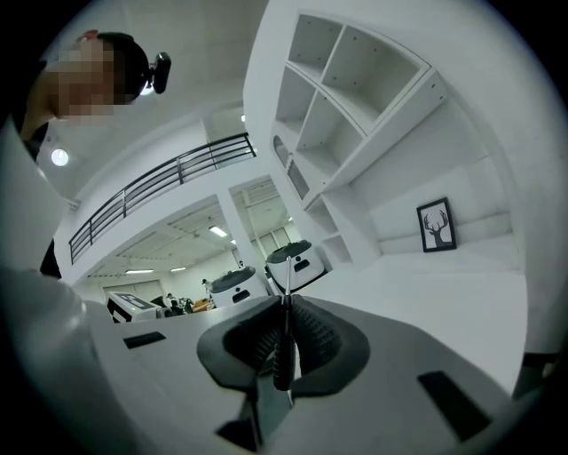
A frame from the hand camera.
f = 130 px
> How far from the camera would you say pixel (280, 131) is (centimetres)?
84.6 cm
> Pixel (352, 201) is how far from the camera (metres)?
0.792 m
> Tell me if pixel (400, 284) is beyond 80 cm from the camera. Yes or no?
No
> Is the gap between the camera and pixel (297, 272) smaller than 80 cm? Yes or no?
No
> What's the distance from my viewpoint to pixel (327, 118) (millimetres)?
613 mm
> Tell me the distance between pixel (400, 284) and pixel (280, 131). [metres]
1.139 m
